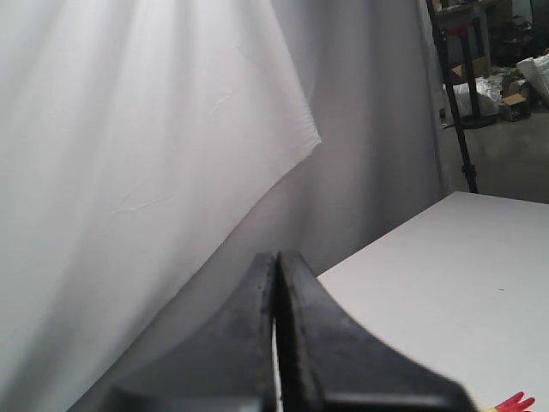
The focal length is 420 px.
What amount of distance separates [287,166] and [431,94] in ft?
1.481

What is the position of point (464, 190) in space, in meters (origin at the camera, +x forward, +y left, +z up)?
(1.197, -0.539, -0.013)

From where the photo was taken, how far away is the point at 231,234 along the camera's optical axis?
88.5cm

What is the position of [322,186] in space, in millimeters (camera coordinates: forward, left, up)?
(977, -116, 0)

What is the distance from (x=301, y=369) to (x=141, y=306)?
32.29 inches

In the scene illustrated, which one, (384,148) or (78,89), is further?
(384,148)

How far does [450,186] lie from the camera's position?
1168mm

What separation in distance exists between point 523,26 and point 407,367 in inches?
158.85

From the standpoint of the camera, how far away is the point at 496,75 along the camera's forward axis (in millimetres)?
2809

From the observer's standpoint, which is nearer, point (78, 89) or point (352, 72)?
point (78, 89)

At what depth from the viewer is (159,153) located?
0.785 metres

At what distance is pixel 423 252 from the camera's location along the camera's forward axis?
2.515 ft

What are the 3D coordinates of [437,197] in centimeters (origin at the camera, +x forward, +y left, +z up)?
(114.4, -44.2, -3.1)

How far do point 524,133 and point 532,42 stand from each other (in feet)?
4.174

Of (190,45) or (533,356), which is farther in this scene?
(190,45)

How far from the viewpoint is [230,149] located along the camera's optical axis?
84.7cm

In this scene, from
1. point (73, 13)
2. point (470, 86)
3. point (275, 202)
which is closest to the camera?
point (73, 13)

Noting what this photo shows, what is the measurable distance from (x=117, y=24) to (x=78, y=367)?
2.021 ft

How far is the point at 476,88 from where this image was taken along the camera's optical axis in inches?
106.53

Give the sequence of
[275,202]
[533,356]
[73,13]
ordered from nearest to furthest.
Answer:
[533,356] → [73,13] → [275,202]

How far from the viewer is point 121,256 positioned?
781 millimetres

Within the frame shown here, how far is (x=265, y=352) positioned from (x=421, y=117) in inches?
42.87

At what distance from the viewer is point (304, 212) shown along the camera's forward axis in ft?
3.167
